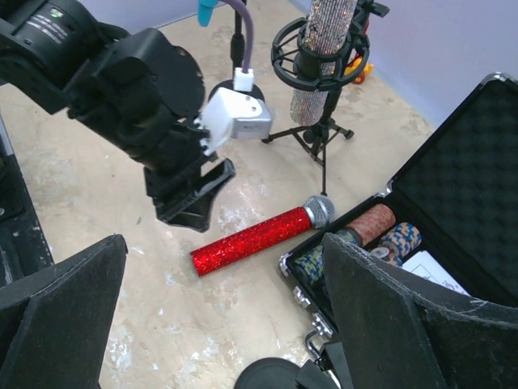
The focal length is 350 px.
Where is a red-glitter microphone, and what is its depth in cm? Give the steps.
Pixel: (253, 239)
Opposite edges: (195, 268), (332, 204)
Size in the image = sqrt((332 - 195)^2 + (268 - 204)^2) = 151 px
Physical size: about 22.4 cm
Depth = focal length * physical size / size in the image = 350 * 22.4 / 151 = 51.9 cm
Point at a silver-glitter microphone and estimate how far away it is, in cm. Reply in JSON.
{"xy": [329, 16], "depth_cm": 30.3}
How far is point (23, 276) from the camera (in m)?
0.515
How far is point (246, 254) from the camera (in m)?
0.511
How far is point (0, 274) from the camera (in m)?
0.515
